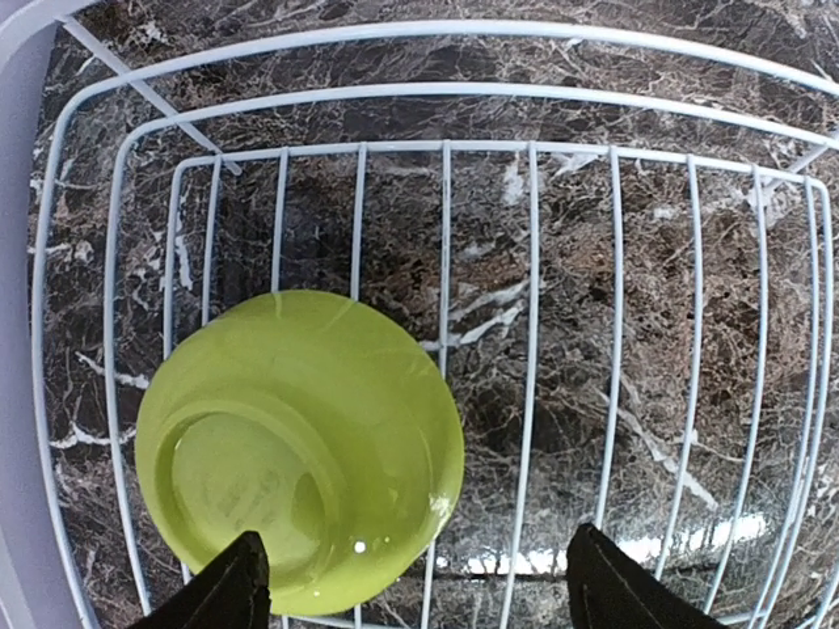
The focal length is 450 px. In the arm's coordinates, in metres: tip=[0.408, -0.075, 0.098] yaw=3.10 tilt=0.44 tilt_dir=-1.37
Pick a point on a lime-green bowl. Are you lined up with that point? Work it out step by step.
Lime-green bowl: at (298, 422)
Where the gripper would land: (429, 511)
Error right in the picture ≈ -0.029 m
Error up in the picture ≈ 0.030 m
Picture right, in the arm's axes = (cos(yaw), sin(yaw)) = (cos(3.10), sin(3.10)) = (-0.999, 0.042)
Picture up, in the arm's axes = (-sin(yaw), cos(yaw)) = (-0.042, -0.999)
Move = error right × picture right + error up × picture up = -0.029 × (-0.999, 0.042) + 0.030 × (-0.042, -0.999) = (0.028, -0.031) m
New position = tip + move = (0.408, -0.075) + (0.028, -0.031) = (0.436, -0.106) m
Distance to move = √(0.028² + (-0.031)²) = 0.042 m
Lined up (within 0.02 m)? 0.042 ≥ 0.02, so no
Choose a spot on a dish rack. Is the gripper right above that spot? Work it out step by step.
Dish rack: at (528, 182)
Where the gripper would land: (429, 511)
Error right in the picture ≈ 0.037 m
Error up in the picture ≈ 0.106 m
Picture right, in the arm's axes = (cos(yaw), sin(yaw)) = (cos(3.10), sin(3.10)) = (-0.999, 0.042)
Picture up, in the arm's axes = (-sin(yaw), cos(yaw)) = (-0.042, -0.999)
Move = error right × picture right + error up × picture up = 0.037 × (-0.999, 0.042) + 0.106 × (-0.042, -0.999) = (-0.041, -0.104) m
New position = tip + move = (0.408, -0.075) + (-0.041, -0.104) = (0.367, -0.179) m
Distance to move = √((-0.041)² + (-0.104)²) = 0.112 m
Lined up (within 0.02 m)? 0.112 ≥ 0.02, so no
